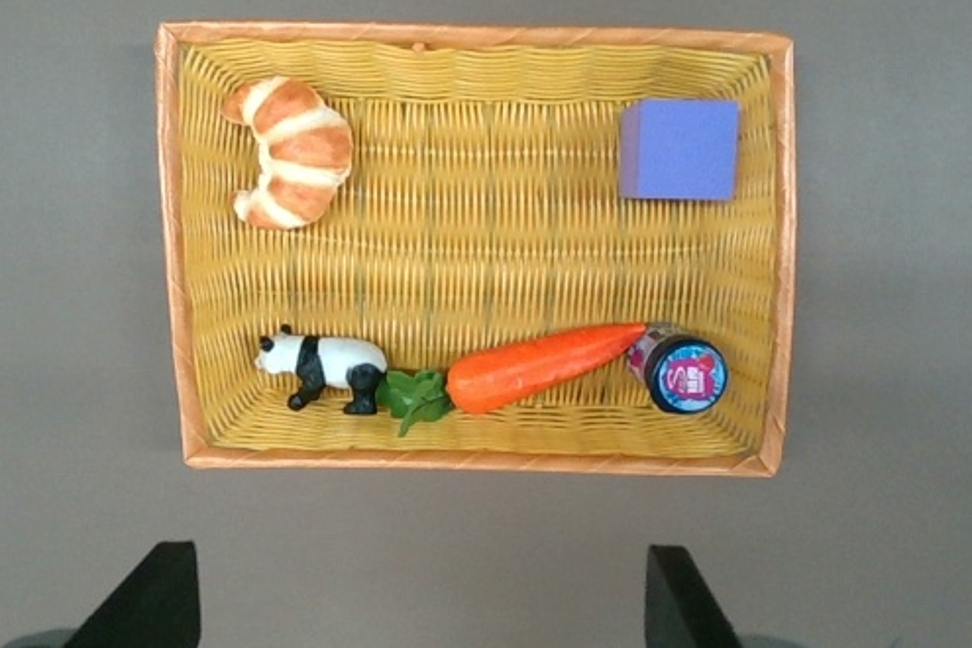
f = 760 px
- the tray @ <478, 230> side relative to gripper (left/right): right
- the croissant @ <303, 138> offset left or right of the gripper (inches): left by 4
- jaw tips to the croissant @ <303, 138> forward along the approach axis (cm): 33
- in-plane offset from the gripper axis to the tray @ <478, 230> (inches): right by 1 and up by 3
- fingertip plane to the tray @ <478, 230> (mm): 383
